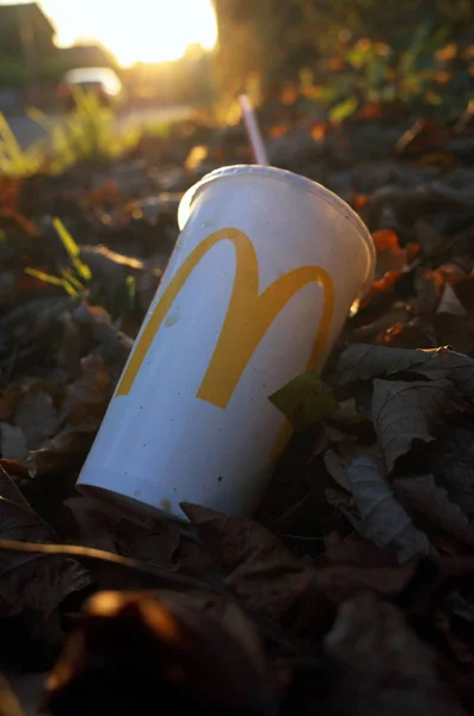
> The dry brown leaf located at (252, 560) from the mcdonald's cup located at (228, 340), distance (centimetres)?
about 8.5 centimetres
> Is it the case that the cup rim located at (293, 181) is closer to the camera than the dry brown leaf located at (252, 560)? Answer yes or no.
no
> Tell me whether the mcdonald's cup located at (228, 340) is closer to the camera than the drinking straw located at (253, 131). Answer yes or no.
yes
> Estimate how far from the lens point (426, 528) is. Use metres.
about 0.338 metres
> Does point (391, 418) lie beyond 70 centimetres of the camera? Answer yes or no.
no
